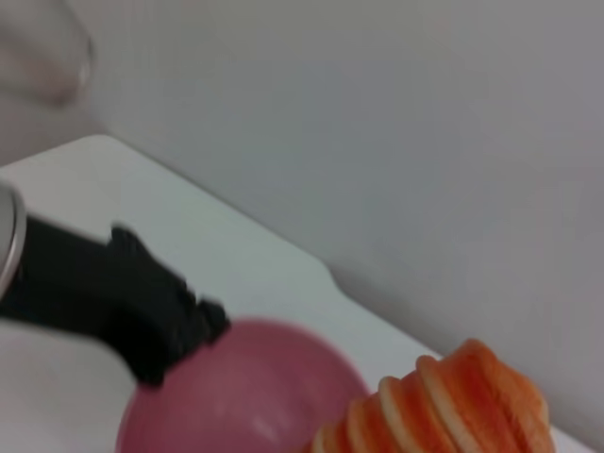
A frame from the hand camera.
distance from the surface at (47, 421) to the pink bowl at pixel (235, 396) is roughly 140mm
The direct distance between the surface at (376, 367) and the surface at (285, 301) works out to 107mm.
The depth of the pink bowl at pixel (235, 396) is 411mm.
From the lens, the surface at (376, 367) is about 488mm away.
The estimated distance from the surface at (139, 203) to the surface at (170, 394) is 304mm.
